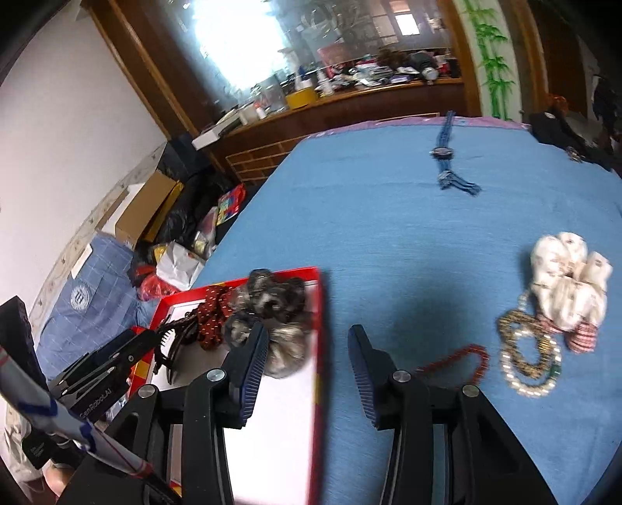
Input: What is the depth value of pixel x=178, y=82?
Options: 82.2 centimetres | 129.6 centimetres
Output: 82.2 centimetres
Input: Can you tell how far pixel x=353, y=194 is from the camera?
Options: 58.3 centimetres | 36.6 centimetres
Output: 36.6 centimetres
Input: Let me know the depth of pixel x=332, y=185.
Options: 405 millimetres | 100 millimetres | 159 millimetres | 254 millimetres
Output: 405 millimetres
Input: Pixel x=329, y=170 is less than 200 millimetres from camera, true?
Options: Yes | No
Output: No
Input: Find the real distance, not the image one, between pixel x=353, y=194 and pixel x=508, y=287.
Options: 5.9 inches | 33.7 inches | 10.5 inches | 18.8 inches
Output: 10.5 inches
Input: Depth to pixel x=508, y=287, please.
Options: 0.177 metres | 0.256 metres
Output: 0.177 metres
